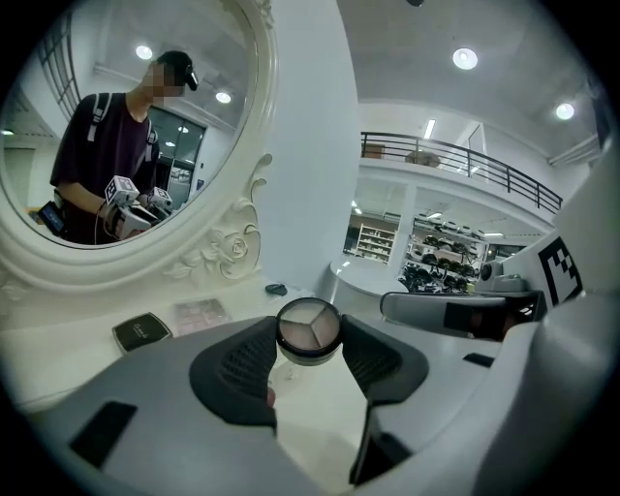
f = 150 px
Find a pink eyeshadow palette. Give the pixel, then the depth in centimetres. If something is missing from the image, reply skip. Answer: <202, 312>, 19.5 cm
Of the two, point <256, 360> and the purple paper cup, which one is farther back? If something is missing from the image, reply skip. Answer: skip
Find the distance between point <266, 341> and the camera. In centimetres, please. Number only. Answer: 7.8
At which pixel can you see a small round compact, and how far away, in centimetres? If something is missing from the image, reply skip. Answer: <308, 328>, 9.4 cm
